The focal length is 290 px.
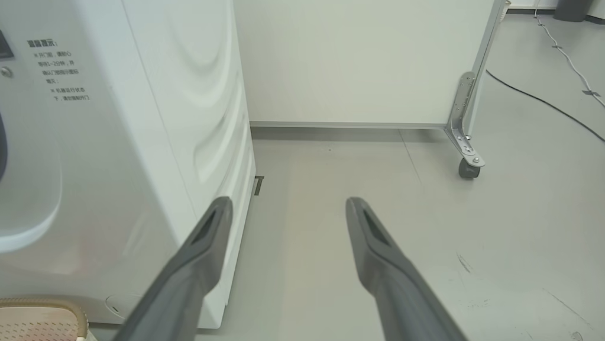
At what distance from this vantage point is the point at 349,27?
29.13 inches

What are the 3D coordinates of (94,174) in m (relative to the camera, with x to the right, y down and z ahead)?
(-0.184, 0.003, 0.240)

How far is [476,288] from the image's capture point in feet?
1.748

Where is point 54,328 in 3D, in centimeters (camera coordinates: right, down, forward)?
(-35.6, 22.5, 35.6)

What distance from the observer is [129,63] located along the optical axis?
220 millimetres

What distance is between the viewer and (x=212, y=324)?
41.2cm

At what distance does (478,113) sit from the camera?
1094 millimetres

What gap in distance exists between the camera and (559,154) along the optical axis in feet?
2.912

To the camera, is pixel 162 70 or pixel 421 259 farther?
pixel 421 259

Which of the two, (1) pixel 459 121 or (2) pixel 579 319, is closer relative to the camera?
(2) pixel 579 319

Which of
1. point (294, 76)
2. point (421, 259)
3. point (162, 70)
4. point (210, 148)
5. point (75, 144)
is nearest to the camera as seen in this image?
point (75, 144)

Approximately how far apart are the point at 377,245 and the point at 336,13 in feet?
2.452

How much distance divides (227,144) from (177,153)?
199mm

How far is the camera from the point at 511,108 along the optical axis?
1.138m

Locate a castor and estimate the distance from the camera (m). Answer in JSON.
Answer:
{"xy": [468, 169], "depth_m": 0.762}

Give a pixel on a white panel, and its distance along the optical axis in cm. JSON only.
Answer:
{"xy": [372, 44], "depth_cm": 76.0}

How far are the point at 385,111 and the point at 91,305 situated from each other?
80.7 cm

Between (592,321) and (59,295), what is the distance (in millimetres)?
842

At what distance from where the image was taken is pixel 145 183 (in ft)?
0.811
